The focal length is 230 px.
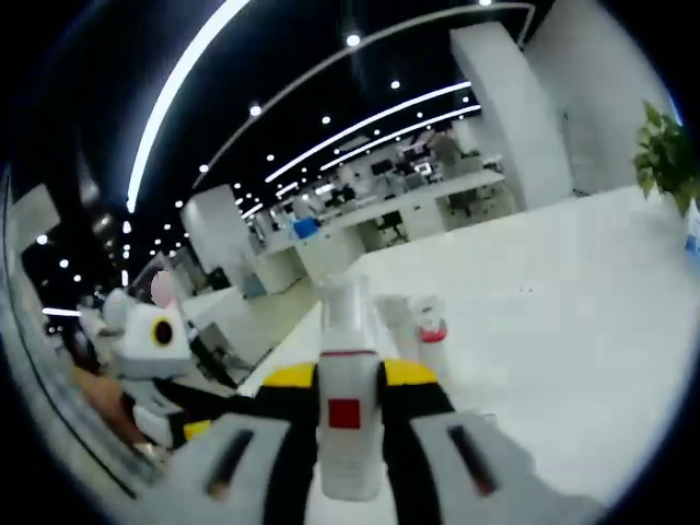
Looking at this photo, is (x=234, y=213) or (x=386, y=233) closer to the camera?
(x=386, y=233)

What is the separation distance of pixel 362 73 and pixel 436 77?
1.709 meters

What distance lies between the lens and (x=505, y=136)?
1706 millimetres

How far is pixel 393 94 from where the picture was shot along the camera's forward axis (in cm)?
359.7

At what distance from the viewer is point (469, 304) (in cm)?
47.3

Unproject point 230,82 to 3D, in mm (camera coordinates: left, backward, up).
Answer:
(1382, -1752, 2047)

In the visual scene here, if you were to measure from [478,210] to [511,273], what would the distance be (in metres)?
3.138

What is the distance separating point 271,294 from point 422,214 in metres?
2.955

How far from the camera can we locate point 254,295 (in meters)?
4.097

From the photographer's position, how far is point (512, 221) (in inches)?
29.93

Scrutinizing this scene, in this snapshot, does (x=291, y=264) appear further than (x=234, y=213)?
No

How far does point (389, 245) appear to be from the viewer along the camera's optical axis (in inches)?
141.11

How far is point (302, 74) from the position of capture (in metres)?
2.007

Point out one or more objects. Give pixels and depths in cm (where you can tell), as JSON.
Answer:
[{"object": "plant", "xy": [669, 153]}, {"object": "tube", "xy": [392, 315], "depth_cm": 30.3}]

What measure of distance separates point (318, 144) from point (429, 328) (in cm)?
545.2

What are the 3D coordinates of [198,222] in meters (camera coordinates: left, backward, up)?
(3.040, -3.812, 0.761)

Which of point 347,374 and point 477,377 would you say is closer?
point 347,374

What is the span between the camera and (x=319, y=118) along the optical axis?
12.383 feet
